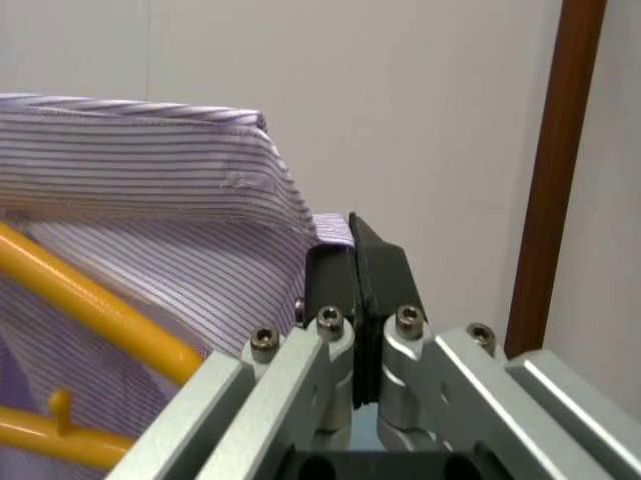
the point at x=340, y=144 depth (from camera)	577 millimetres
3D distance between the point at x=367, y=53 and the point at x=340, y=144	124 millimetres
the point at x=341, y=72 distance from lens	563 millimetres
